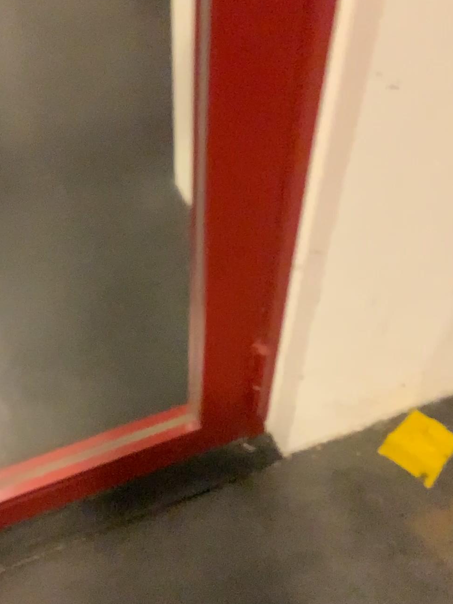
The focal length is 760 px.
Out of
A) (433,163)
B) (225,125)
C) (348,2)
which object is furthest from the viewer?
(433,163)

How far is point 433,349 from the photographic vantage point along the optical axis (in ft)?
4.28

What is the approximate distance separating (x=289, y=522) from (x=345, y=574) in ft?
0.40

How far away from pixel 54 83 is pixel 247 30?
4.88 feet

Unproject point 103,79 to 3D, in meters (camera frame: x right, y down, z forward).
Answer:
(-0.34, -0.62, 2.10)

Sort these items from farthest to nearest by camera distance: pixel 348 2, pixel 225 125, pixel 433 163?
pixel 433 163 → pixel 225 125 → pixel 348 2

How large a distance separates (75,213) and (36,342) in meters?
0.38

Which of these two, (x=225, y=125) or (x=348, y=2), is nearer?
(x=348, y=2)

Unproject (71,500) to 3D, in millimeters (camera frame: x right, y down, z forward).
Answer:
(-264, 339, 1283)

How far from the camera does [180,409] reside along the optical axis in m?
1.31

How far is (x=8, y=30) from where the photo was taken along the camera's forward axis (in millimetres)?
2241

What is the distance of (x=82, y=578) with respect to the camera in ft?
3.98

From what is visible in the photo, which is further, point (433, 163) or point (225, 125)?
point (433, 163)

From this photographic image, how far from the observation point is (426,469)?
134cm

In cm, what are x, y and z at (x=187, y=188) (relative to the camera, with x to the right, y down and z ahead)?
(-7, -21, 141)

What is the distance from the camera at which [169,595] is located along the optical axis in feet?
3.95

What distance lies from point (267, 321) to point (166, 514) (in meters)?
0.41

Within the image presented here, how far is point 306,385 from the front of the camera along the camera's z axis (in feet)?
4.03

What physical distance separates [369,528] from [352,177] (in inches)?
26.8

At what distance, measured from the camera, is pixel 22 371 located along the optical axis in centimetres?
147

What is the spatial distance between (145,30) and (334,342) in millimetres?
1479

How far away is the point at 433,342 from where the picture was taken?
1.28 meters
